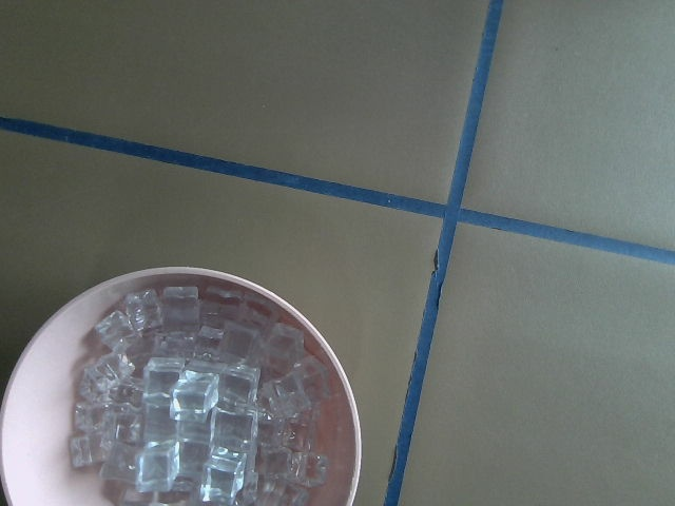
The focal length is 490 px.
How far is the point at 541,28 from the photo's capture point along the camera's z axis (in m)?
0.358

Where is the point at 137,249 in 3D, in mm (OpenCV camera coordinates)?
(-150, -2, 363)

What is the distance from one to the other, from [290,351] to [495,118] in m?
0.225

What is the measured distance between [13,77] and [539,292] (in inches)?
16.61

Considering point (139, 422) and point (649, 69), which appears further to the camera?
point (649, 69)

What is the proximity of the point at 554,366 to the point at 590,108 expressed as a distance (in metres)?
0.196

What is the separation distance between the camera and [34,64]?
35.6 cm

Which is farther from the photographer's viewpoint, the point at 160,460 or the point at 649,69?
the point at 649,69

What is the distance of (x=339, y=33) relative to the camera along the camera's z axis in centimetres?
35.7

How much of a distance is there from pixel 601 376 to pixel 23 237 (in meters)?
0.448

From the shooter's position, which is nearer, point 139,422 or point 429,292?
point 139,422

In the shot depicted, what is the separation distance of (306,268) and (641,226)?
25.4 centimetres

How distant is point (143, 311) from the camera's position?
31.2cm

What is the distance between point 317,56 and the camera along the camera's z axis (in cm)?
35.8

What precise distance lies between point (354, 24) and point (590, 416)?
34.5cm

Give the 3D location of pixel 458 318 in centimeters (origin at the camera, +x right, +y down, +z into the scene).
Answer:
(9.0, 5.1, 36.8)

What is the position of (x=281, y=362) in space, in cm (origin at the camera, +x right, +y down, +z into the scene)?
(-3.8, 7.2, 31.9)

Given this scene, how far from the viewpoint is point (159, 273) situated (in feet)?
0.884

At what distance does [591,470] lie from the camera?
1.230 ft

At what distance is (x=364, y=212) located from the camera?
363 mm

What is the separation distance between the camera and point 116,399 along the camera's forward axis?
0.318 metres
